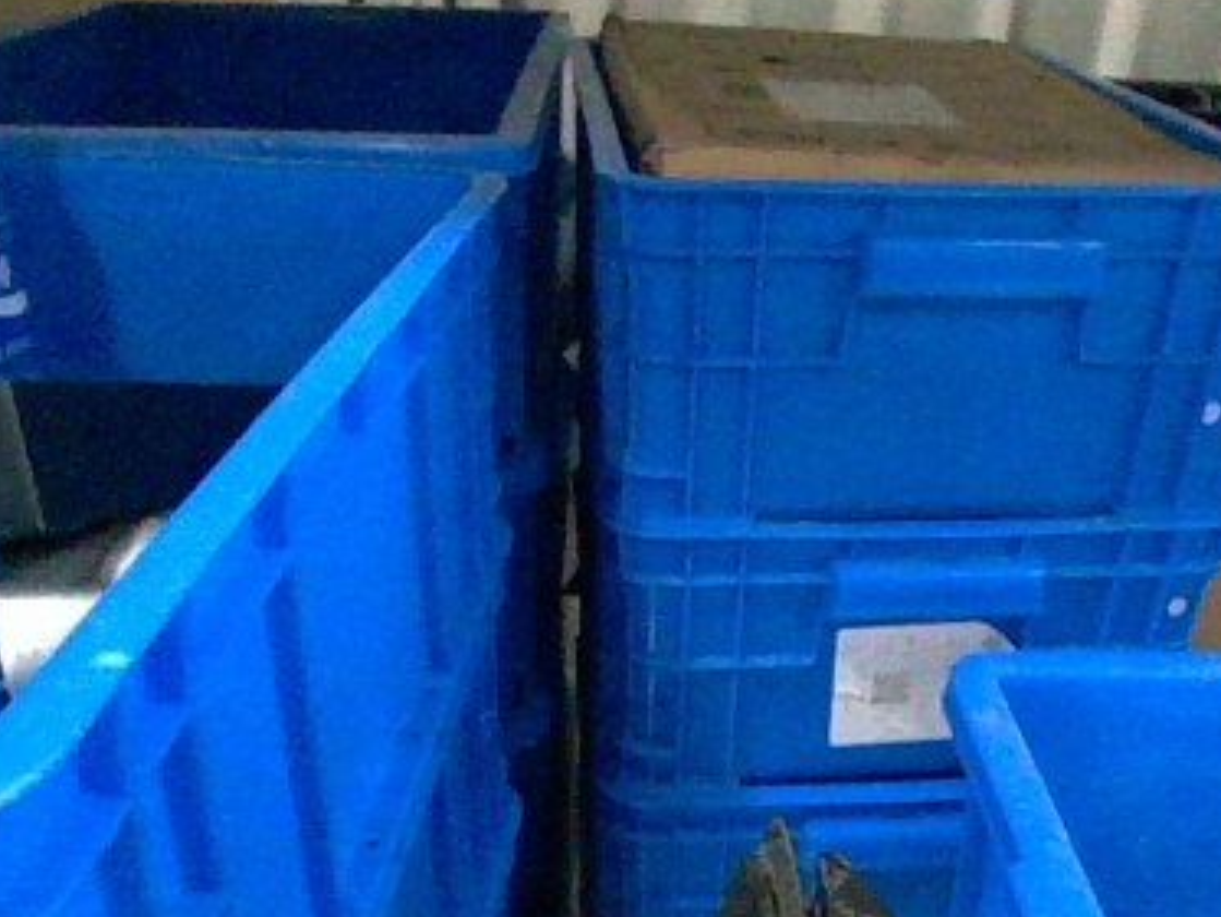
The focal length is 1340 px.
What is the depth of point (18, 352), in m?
0.54
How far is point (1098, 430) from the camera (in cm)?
61.8
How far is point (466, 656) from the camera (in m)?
0.52
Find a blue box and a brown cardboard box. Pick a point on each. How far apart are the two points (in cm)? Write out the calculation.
Blue box: pixel (813, 348), depth ≈ 58.2 cm
Brown cardboard box: pixel (718, 103), depth ≈ 68.4 cm
Difference in the image plane ≈ 15.2 cm
Depth difference = 68.4 - 58.2 = 10.2 cm
Total distance = sqrt(difference in the image plane^2 + depth difference^2) = sqrt(15.2^2 + 10.2^2) = 18.3 cm
